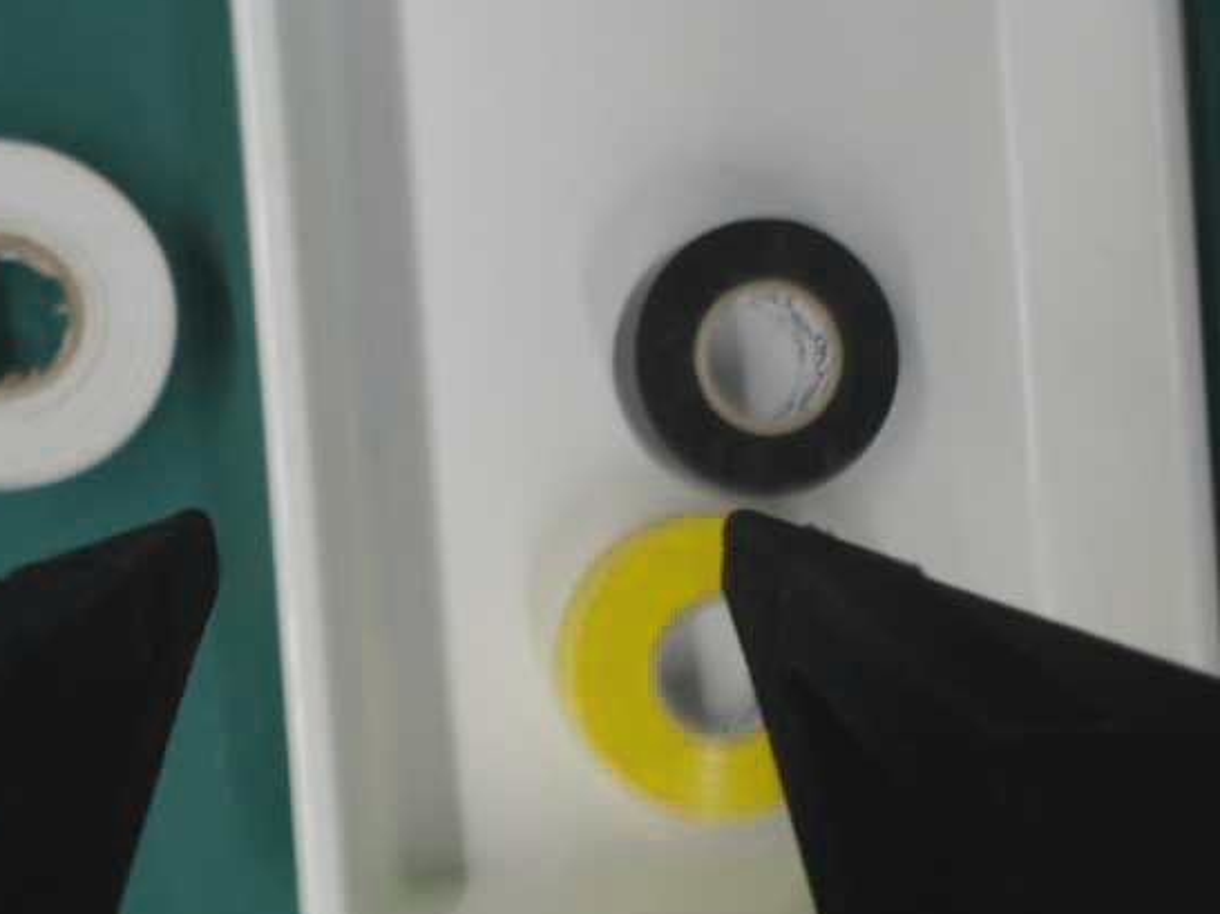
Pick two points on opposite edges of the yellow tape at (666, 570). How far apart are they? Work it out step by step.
True span ≈ 6.7 cm
Edge pixels: (628, 538), (687, 811)
Span in the image = √((687 − 628)² + (811 − 538)²) = 279 px
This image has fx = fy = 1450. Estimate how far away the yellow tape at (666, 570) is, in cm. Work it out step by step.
Depth = focal length × true span ÷ span in the image = 1450 × 6.7 ÷ 279 = 34.8 cm
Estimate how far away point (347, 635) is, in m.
0.327
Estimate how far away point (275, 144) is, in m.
0.306
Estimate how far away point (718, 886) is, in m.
0.357
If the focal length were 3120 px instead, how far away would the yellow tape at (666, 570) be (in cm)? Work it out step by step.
Depth = focal length × true span ÷ span in the image = 3120 × 6.7 ÷ 279 = 74.9 cm
